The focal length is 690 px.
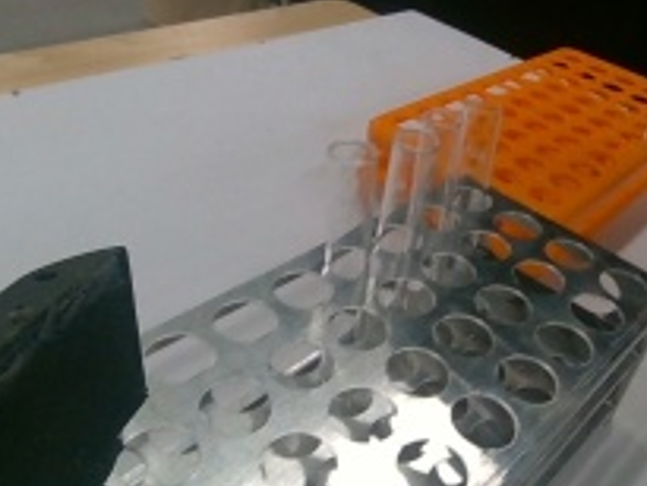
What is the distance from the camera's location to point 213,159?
42.1cm

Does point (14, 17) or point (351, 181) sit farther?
point (14, 17)

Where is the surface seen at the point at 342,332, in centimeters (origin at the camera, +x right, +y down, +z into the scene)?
(0.6, 2.7, 20.7)

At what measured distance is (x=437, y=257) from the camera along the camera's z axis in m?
0.242

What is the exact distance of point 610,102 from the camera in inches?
17.42

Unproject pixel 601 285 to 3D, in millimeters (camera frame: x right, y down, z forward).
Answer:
(101, 15, 238)

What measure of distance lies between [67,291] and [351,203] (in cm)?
32.6

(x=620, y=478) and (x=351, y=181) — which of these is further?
(x=351, y=181)

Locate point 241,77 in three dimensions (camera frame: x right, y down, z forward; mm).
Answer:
(-59, -122, 520)

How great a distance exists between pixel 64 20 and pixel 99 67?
1.729 m

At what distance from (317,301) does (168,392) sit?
55 millimetres

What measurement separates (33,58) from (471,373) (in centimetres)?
47.4

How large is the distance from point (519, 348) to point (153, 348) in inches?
4.26

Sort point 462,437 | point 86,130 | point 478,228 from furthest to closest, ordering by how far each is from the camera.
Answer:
point 86,130, point 478,228, point 462,437

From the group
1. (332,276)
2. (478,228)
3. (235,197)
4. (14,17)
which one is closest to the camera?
(332,276)

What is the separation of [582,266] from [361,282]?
0.283 feet

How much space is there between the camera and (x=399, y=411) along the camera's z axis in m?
0.184

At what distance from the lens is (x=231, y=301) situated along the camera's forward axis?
215 millimetres

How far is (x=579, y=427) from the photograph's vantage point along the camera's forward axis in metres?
0.229

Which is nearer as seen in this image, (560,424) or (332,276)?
(560,424)

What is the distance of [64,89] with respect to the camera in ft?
1.543

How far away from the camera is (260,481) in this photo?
16.4 centimetres

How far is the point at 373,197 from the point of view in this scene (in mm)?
406
